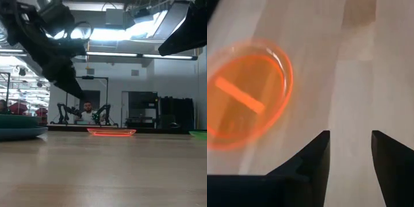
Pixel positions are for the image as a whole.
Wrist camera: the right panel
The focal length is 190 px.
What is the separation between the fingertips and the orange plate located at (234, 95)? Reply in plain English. 0.210 metres away.
